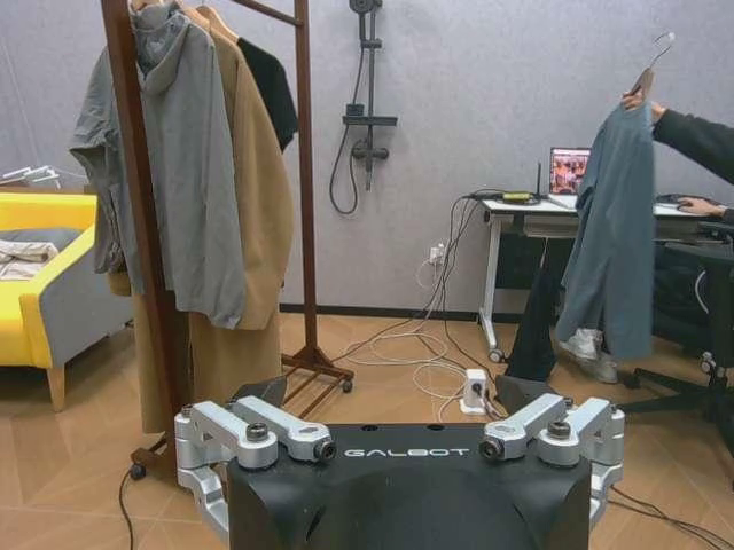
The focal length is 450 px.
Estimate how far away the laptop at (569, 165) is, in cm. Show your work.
Physical size ≈ 22.0 cm
Edges: (569, 148), (569, 194)
Apparent size = 194 - 148 = 46 px
Depth = focal length * physical size / apparent size = 450 * 22.0 / 46 = 215.2 cm
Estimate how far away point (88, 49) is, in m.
2.37
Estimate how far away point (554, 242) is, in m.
2.25
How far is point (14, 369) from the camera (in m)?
1.99
